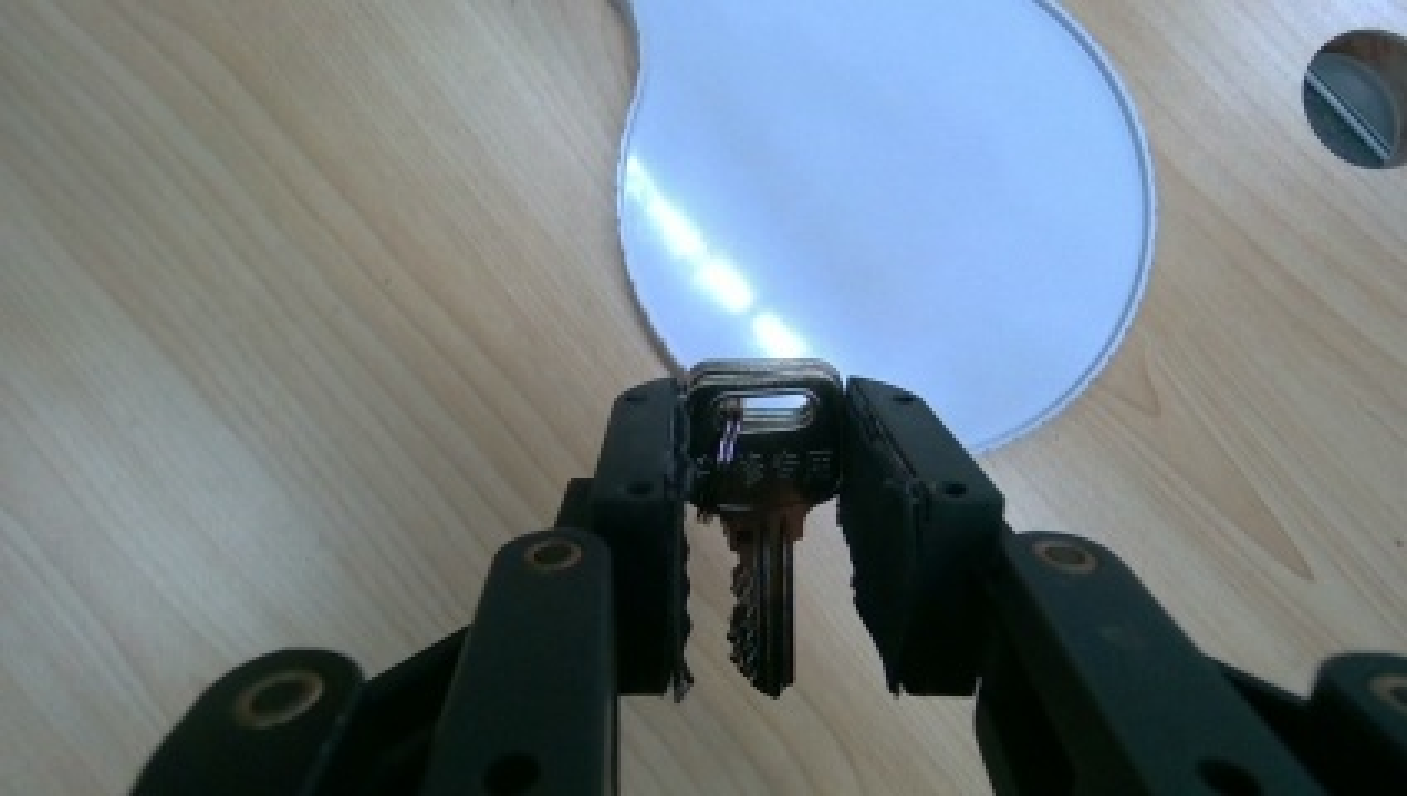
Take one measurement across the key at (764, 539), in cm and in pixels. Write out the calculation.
Physical size ≈ 4.8 cm
Endpoints: (764, 363), (764, 691)
Size in the image = 691 - 363 = 328 px
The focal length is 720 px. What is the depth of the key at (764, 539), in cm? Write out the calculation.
Distance = focal length · physical size / size in the image = 720 · 4.8 / 328 = 10.5 cm
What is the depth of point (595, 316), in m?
0.23
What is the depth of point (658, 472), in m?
0.08
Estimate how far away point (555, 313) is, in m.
0.23
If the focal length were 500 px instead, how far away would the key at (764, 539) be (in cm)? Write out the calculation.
Distance = focal length · physical size / size in the image = 500 · 4.8 / 328 = 7.3 cm
